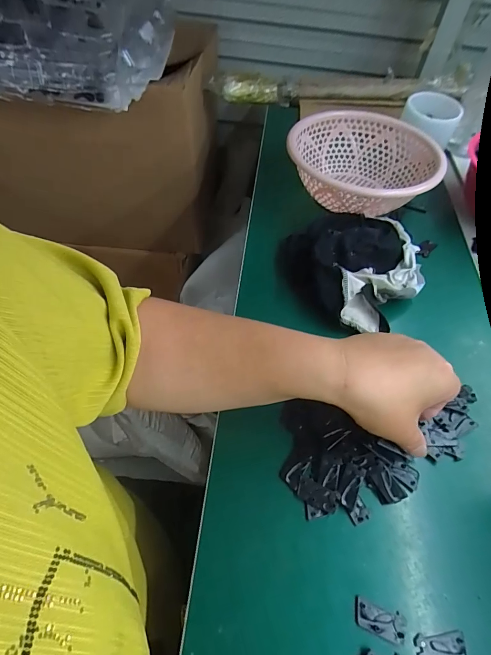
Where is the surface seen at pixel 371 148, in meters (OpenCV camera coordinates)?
(0.190, -0.272, 0.556)

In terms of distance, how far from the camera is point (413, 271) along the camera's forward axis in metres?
0.426

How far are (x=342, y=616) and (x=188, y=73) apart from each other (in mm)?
759

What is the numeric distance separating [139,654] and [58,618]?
0.274 ft

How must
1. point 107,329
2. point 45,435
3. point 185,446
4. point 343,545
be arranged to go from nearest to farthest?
point 45,435, point 107,329, point 343,545, point 185,446

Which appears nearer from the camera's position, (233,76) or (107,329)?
(107,329)

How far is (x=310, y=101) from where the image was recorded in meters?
0.705

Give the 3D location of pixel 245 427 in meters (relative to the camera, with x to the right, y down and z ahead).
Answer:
(0.000, 0.090, 0.331)

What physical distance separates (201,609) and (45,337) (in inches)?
8.55

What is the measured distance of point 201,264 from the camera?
918 millimetres

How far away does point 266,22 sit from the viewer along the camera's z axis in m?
0.753

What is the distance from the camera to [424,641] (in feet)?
0.821

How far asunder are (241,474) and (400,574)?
139 millimetres

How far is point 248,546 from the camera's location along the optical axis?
0.940 feet

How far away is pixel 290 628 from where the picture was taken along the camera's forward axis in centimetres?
25.6

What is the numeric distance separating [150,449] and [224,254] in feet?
1.707

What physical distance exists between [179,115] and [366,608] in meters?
0.705

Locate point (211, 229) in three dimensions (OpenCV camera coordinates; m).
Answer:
(-0.103, -0.297, 1.114)

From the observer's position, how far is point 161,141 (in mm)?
671

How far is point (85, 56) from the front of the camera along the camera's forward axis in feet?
1.683

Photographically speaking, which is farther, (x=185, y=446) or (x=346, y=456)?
(x=185, y=446)

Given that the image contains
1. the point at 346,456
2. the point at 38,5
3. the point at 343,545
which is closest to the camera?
the point at 343,545

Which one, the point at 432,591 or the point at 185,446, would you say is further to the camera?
the point at 185,446
